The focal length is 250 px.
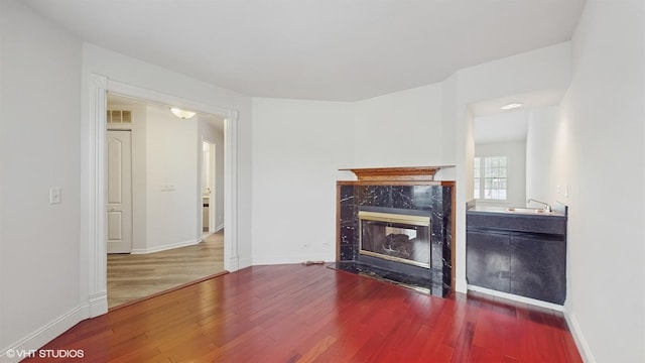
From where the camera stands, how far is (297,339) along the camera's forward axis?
200 cm

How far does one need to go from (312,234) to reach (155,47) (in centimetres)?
295

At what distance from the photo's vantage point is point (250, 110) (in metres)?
3.76

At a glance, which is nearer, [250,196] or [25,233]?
[25,233]

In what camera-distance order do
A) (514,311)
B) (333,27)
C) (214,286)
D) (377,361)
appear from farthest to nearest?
(214,286) > (514,311) > (333,27) > (377,361)

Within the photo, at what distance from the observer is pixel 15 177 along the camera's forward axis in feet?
5.72

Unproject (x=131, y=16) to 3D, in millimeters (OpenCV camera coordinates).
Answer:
(-1453, -1254, 1931)

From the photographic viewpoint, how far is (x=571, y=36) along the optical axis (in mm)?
2191

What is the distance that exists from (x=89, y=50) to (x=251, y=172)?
210 cm

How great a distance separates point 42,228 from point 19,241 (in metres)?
0.17

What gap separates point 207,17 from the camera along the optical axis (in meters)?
1.94

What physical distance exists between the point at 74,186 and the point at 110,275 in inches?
67.4

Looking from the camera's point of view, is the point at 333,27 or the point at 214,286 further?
the point at 214,286

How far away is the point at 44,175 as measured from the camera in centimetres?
194

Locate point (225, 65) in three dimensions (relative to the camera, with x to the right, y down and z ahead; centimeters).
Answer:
(-105, -125, 273)

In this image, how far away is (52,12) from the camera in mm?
1882

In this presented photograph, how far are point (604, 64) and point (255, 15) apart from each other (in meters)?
2.26

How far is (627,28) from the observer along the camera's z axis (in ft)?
3.86

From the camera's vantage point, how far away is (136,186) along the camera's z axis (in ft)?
14.3

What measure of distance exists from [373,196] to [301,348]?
2.27 meters

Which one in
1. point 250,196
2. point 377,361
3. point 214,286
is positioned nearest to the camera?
point 377,361

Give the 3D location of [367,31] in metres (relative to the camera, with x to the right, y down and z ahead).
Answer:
(0.37, -1.25, 2.12)

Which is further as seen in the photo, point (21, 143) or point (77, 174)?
point (77, 174)
